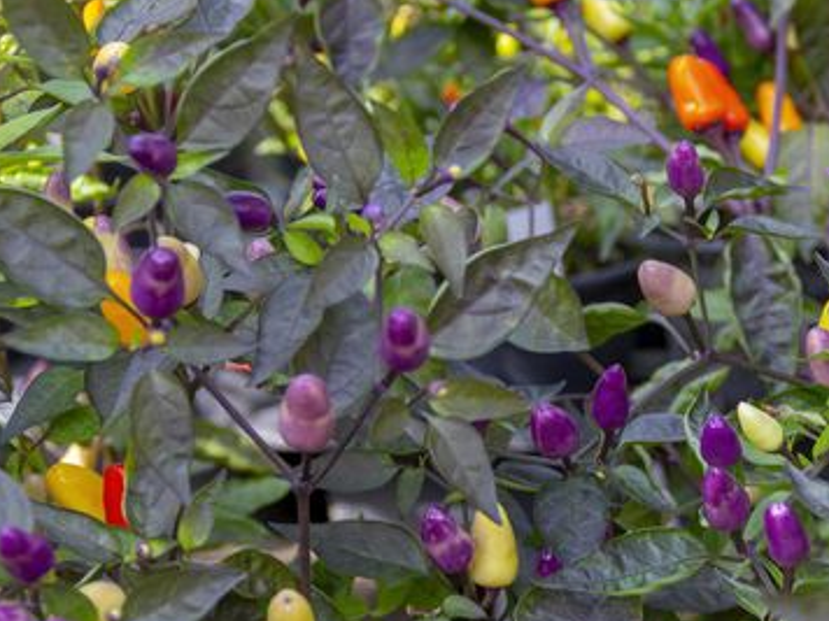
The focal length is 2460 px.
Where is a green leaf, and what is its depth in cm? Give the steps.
Position in the image: (634, 564)
Endpoints: (539, 584), (706, 550)
Size in pixels = sqrt((706 - 539)**2 + (584 - 550)**2) = 170 px
Physical size ~ 4.0 cm
Distance = focal length * physical size / size in pixels = 2460 * 4.0 / 170 = 57.9 cm
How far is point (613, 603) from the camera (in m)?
0.575
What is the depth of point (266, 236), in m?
0.602
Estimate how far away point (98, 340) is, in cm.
54.3
